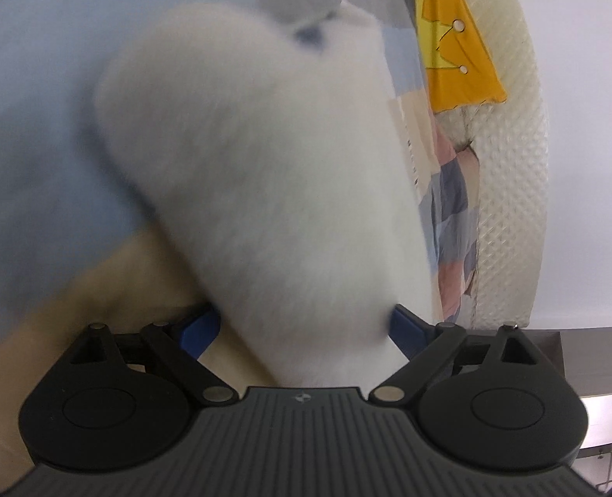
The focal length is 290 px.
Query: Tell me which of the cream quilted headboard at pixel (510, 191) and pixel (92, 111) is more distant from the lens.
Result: Looks like the cream quilted headboard at pixel (510, 191).
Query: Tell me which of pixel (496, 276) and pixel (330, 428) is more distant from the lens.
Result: Looks like pixel (496, 276).
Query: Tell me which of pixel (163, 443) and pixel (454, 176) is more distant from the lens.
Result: Looks like pixel (454, 176).
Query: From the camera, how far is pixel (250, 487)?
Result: 3.5 cm.
